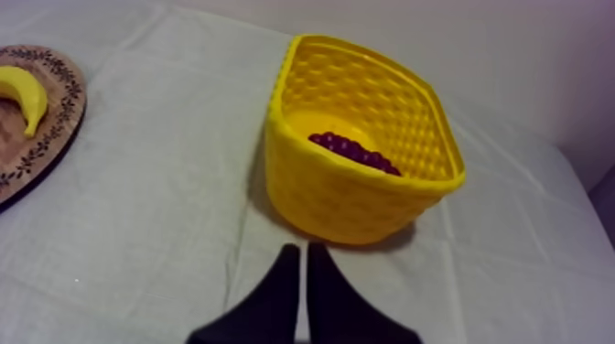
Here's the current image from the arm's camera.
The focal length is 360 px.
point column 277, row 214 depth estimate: 31.5 cm
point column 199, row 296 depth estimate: 23.9 cm
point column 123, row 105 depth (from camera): 34.4 cm
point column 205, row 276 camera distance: 25.2 cm
